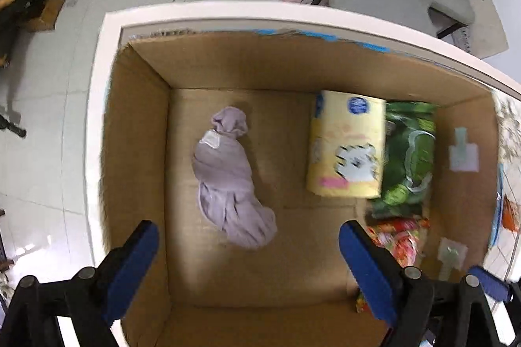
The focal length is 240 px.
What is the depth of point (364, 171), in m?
0.194
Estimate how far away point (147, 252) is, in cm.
9.3
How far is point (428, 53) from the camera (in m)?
0.250
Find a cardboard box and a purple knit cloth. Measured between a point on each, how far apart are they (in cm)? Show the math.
Cardboard box: pixel (216, 309), depth ≈ 22.5 cm
Purple knit cloth: pixel (229, 205), depth ≈ 18.8 cm
Gap in the image plane ≈ 13.3 cm
Depth gap = 22.5 − 18.8 = 3.7 cm
Distance = √(gap in the image plane² + depth gap²) = √(13.3² + 3.7²) = 13.8 cm
